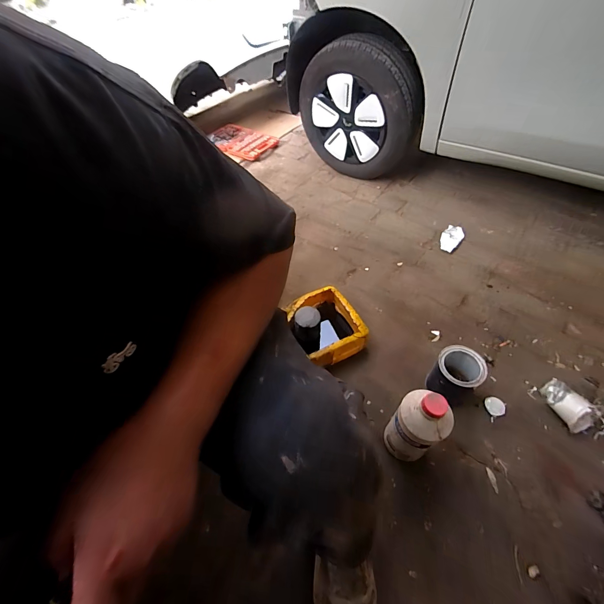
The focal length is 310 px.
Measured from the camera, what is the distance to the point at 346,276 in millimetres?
1097

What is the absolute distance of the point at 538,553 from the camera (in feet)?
1.940

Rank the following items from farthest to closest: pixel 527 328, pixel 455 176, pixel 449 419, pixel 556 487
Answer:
pixel 455 176 → pixel 527 328 → pixel 556 487 → pixel 449 419

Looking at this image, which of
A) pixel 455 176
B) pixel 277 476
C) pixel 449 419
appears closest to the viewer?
pixel 277 476

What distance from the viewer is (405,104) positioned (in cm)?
113.2

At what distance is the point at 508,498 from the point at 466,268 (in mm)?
699

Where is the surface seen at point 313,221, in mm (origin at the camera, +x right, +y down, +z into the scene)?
(48, -340, 1307)

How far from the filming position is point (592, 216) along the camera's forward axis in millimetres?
1189

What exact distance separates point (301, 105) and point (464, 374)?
128.2cm

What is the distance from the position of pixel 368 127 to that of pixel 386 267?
0.607m

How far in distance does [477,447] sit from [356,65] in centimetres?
128.0

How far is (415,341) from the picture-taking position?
0.905 m

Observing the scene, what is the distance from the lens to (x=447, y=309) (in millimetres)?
974

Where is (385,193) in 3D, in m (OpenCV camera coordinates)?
(0.377, -0.487, 1.402)

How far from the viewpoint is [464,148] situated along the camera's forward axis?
3.635ft

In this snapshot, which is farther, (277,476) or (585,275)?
(585,275)

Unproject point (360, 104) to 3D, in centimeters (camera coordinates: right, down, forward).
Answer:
(22.6, -76.3, 120.4)

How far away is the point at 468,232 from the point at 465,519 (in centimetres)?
93.3

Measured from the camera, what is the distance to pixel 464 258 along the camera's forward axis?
3.653 ft

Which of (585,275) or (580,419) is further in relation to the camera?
(585,275)

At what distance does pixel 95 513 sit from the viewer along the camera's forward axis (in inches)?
7.97

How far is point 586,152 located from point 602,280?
40.5cm

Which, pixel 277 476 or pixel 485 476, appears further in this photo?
pixel 485 476
